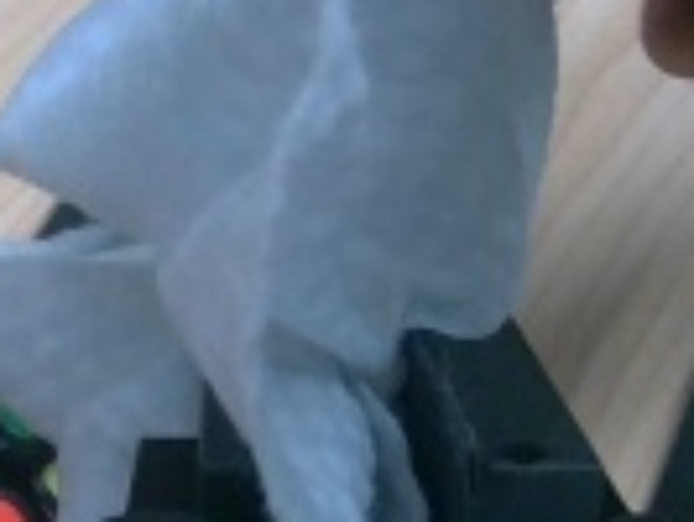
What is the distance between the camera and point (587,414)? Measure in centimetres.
22.5
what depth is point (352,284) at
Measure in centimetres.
8.7
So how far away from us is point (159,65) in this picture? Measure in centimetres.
8.7
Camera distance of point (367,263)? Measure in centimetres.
8.8
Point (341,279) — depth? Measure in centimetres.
8.6
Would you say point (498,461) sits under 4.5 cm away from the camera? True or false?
False.
